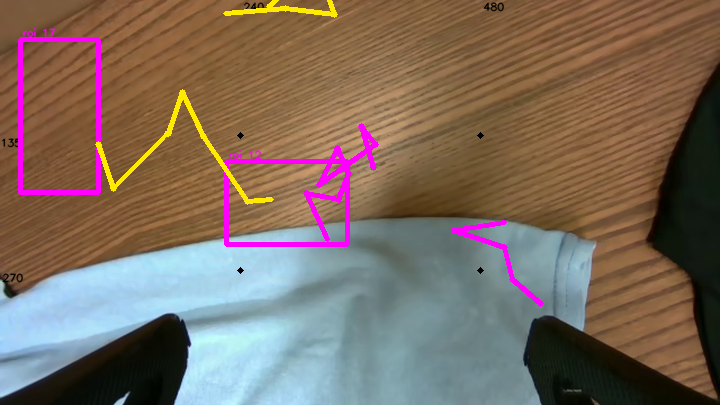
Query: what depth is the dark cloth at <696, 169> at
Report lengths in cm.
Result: 19.3 centimetres
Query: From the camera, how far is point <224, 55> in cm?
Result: 23.2 centimetres
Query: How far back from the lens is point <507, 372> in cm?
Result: 21.5 centimetres
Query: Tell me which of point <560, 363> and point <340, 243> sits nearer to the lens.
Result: Point <560, 363>
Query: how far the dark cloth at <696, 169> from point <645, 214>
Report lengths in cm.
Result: 3.3 centimetres
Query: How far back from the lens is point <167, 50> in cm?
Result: 23.7 centimetres
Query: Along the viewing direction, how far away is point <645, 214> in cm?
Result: 20.4 centimetres
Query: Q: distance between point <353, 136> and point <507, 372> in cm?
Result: 16.8 centimetres
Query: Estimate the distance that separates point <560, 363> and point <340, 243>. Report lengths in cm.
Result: 15.7 centimetres
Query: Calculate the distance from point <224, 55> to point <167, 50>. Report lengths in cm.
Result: 4.0 centimetres
